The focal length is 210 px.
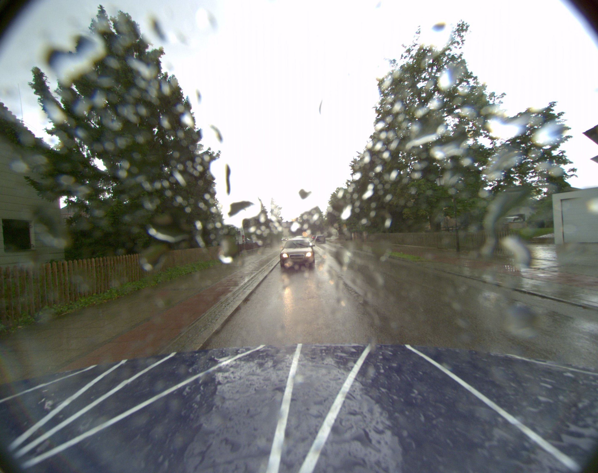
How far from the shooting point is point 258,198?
40411mm

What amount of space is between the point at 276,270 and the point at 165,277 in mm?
4592

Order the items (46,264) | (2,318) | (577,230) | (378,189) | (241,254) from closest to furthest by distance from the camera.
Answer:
(2,318), (46,264), (577,230), (241,254), (378,189)

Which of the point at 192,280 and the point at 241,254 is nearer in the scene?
the point at 192,280

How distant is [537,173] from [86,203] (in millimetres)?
23102

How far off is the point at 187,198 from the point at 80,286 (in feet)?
17.6

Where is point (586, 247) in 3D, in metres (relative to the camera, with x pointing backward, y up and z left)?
(-9.82, -0.41, -13.37)

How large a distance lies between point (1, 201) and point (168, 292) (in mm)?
6316

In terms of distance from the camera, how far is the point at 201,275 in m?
9.82

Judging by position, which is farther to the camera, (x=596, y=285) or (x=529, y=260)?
(x=529, y=260)

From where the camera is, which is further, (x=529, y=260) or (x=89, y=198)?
(x=529, y=260)

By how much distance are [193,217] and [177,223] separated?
67cm

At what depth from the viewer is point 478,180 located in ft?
47.8

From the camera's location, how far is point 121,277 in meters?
5.90

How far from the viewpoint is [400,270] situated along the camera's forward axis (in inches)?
347

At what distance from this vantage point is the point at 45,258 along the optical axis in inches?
330

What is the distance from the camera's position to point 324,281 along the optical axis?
7.58 m

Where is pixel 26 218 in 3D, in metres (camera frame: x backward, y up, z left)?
(-7.84, 0.75, 10.22)

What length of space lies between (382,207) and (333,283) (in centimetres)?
1634

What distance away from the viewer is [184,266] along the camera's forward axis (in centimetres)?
904

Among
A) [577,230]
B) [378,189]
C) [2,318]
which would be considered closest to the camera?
[2,318]

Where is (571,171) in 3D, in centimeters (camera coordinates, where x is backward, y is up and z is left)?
(-1191, 380, -1536)

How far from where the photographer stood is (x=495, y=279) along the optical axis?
6451mm
